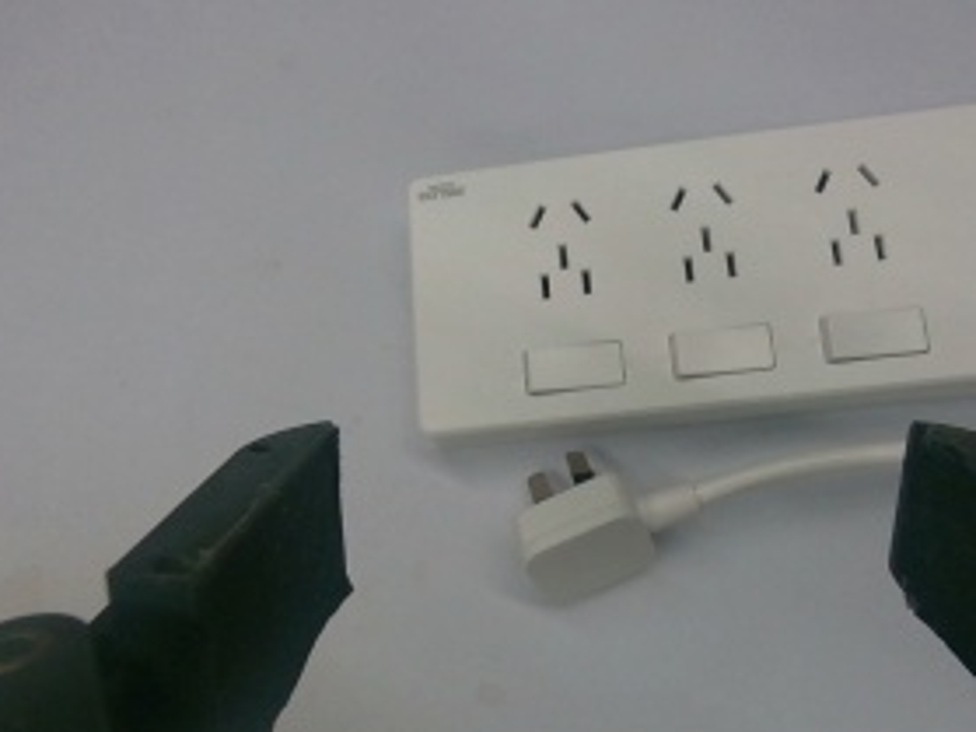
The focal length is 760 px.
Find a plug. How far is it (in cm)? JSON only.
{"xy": [582, 530], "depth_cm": 20.8}
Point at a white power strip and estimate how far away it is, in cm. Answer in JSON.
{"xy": [865, 260], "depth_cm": 22.3}
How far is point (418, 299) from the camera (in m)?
0.239
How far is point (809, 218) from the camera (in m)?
0.227
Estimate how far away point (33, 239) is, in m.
0.288
